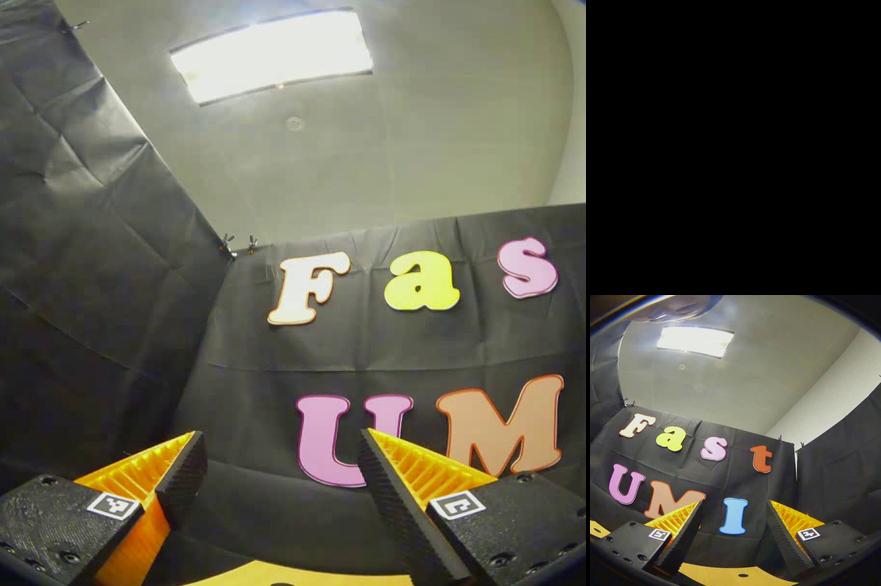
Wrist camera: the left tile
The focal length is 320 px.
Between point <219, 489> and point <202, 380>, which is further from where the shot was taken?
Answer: point <202, 380>
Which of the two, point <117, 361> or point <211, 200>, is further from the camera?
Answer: point <211, 200>
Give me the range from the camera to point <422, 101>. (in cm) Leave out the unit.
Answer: 159.8
